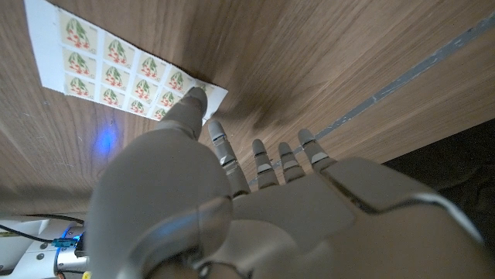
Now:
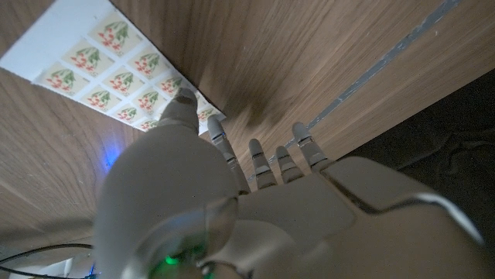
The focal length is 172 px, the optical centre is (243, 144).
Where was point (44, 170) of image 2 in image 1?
[43, 113]
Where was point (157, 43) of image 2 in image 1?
out of view
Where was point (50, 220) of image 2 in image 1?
[39, 181]
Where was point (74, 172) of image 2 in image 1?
[75, 123]
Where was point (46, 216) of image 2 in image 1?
[36, 175]
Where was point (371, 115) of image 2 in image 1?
[398, 129]
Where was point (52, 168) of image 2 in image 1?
[53, 112]
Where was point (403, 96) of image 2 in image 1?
[437, 113]
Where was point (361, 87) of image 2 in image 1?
[399, 89]
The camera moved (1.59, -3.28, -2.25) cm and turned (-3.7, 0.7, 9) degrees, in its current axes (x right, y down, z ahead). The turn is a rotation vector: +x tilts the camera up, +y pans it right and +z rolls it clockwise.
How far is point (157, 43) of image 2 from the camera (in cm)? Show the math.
Same point in image 1: out of view, so can't triangulate
Depth: about 11.2 cm
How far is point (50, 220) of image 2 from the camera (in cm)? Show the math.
Same point in image 1: (39, 181)
Lens distortion: small, but non-square pixels can throw off triangulation
Depth: about 28.8 cm
